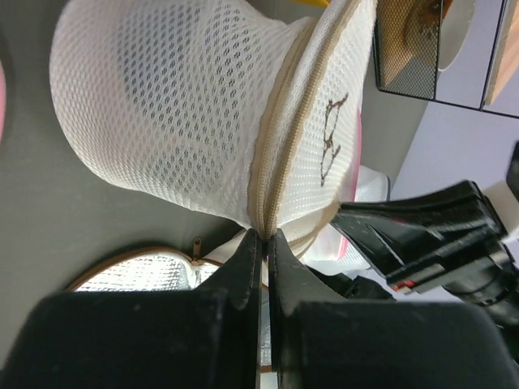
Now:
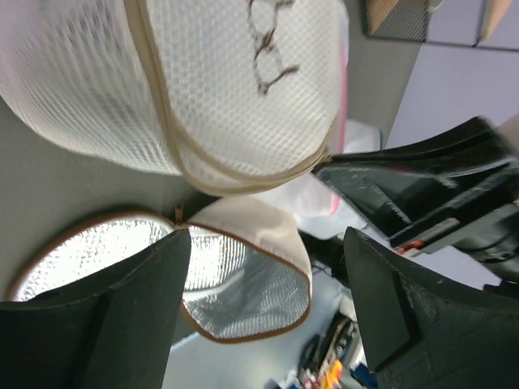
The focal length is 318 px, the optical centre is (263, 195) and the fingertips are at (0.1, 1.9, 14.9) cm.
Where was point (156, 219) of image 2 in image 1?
[176, 255]
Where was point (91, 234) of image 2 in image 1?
[118, 268]
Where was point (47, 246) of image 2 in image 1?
[79, 279]
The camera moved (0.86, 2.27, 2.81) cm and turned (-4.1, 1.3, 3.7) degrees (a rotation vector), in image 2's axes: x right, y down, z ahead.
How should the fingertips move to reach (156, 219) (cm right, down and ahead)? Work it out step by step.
Match in image 1: (176, 255)
Lens distortion: small
Corrected for the turn = (176, 255) rotated by (4.1, -1.3, -3.7) degrees = (173, 238)
Shift in y = 238 - 219 = 19 px
Pixels from centre = 238 - 195 = 43 px
Depth = (focal length * move down - pixels from centre * move ahead) / shift = (318 * 2.27 - 43 * 2.81) / 19 = (721.86 - 120.83) / 19 = 601.03 / 19 = 31.6 cm
Right of the camera = (x - centre x) * depth / focal length = (156 - 263) * 31.6 / 318 = -10.6 cm
Down from the camera = (y - centre y) * depth / focal length = (219 - 195) * 31.6 / 318 = 2.4 cm
Offset = (right, down, depth) - fingertips = (-10.6, 2.4, 31.6) - (0.1, 1.9, 14.9) = (-10.7, 0.5, 16.7) cm
Is that point where the fingertips would close? no
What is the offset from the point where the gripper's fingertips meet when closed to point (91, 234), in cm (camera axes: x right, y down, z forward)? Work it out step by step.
Match in image 1: (118, 268)
Lens distortion: small
Corrected for the turn = (118, 268) rotated by (4.1, -1.3, -3.7) degrees = (116, 254)
Shift in x = 116 - 91 = 25 px
Pixels from centre = 116 - 263 = -147 px
Depth = (focal length * move right - pixels from centre * move ahead) / shift = (318 * 0.86 - (-147) * 2.81) / 25 = (273.48 - (-413.07)) / 25 = 686.55 / 25 = 27.5 cm
Right of the camera: about -15.1 cm
Down from the camera: about 3.4 cm
Offset = (right, down, depth) - fingertips = (-15.1, 3.4, 27.5) - (0.1, 1.9, 14.9) = (-15.2, 1.5, 12.6) cm
Is that point where the fingertips would close? no
